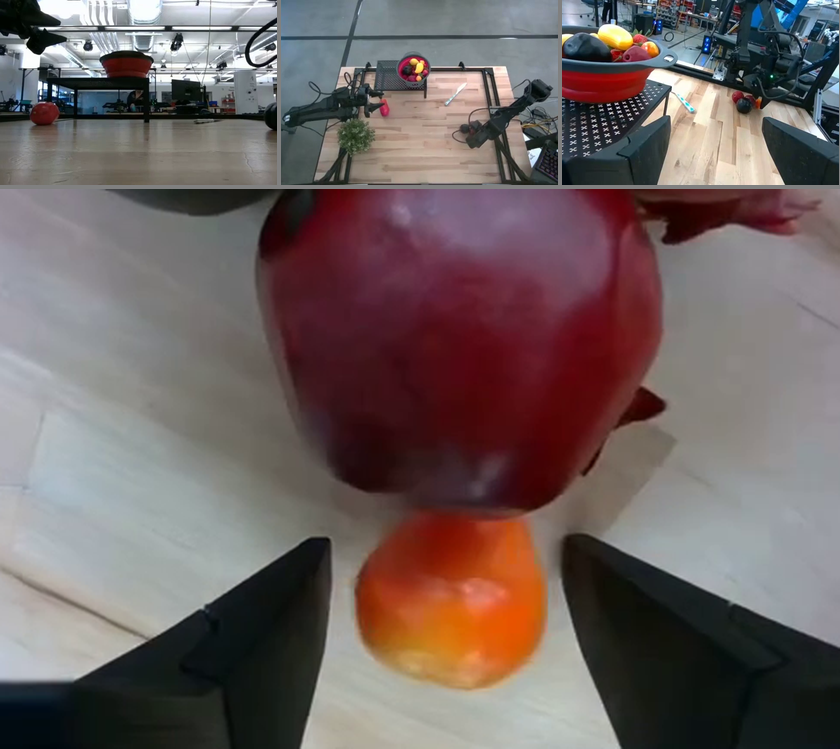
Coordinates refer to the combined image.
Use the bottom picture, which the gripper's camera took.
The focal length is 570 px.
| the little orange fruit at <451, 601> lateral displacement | 0.3 cm left |
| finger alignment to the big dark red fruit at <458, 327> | 0.6 cm left and 5.0 cm up |
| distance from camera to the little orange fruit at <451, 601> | 9.4 cm |
